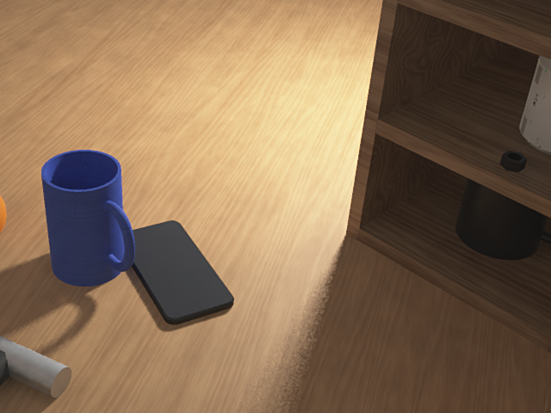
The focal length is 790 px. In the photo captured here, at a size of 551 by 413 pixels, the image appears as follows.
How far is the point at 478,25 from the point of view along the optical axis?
66.0cm

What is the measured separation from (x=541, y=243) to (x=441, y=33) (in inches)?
9.97

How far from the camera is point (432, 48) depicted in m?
0.79

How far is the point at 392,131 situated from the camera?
767 mm

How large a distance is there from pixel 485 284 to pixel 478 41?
27.0cm

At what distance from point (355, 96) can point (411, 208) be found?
0.30m

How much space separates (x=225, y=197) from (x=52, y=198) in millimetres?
242

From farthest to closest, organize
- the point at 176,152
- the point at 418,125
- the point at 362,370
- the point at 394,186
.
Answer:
the point at 176,152 → the point at 394,186 → the point at 418,125 → the point at 362,370

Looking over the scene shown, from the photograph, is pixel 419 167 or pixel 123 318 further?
pixel 419 167

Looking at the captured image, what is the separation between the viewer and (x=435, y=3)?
0.68 metres

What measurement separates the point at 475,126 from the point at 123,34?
68.2cm

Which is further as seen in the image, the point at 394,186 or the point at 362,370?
the point at 394,186

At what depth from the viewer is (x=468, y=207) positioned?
2.705 feet

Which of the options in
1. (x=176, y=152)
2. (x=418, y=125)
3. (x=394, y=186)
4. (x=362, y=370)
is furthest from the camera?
(x=176, y=152)

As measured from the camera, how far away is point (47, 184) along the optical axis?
27.92 inches

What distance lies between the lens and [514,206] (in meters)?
0.79

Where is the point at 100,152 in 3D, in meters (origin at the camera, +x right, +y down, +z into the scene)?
(-0.168, -0.052, 0.758)

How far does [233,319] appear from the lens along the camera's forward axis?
743mm

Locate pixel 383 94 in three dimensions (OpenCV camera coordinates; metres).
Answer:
(0.104, -0.108, 0.760)

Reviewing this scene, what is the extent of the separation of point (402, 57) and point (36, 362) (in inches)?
16.99

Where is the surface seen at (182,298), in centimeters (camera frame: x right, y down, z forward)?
(-8.8, 8.7, 75.0)

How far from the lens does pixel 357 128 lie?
106.5 cm
